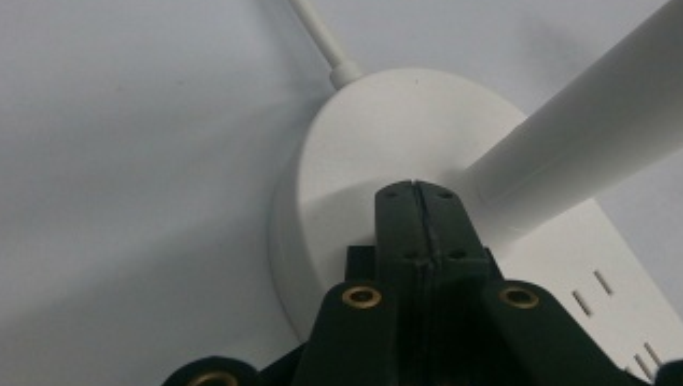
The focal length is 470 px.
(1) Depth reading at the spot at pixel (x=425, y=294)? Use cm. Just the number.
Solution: 7.5
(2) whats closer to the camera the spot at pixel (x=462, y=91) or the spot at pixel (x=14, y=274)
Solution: spot at pixel (x=14, y=274)
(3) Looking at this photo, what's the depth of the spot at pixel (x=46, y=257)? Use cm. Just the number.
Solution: 11.4
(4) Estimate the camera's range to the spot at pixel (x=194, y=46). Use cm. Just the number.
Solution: 15.5
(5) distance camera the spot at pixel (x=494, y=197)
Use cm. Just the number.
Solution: 9.3
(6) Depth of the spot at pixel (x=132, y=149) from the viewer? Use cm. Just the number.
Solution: 13.3
